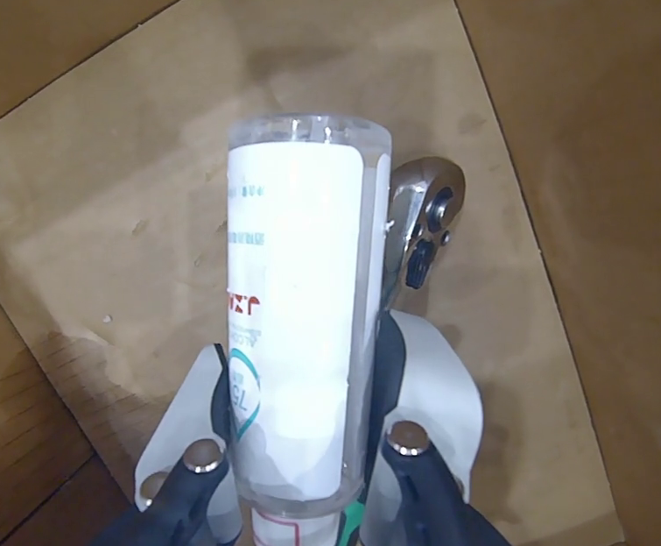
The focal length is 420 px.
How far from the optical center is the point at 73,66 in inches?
6.21

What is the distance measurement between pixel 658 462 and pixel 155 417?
0.657ft

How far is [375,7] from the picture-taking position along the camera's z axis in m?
0.155

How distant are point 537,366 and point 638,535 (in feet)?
0.300

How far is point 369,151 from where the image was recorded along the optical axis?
0.311 feet

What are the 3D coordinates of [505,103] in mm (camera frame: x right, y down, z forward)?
(58, -56, 146)

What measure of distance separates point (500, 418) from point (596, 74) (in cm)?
13.4

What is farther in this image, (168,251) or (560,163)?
(168,251)

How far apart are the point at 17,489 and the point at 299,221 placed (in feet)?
0.499

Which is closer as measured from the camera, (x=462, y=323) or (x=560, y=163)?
(x=560, y=163)

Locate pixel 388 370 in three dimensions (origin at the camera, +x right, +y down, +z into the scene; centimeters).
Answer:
(1.4, 2.4, 10.2)

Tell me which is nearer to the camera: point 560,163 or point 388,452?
point 388,452

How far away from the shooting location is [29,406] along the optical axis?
0.545 feet

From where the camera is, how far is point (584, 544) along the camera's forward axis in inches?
7.36

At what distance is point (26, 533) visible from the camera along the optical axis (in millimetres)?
138

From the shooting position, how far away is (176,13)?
6.14 inches

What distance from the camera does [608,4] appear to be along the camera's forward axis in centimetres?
8.8

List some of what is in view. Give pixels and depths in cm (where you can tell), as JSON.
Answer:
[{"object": "clear bottle", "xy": [295, 280]}, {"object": "ratchet wrench", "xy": [425, 215], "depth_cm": 13.2}, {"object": "cardboard box", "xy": [647, 127], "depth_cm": 9.2}]
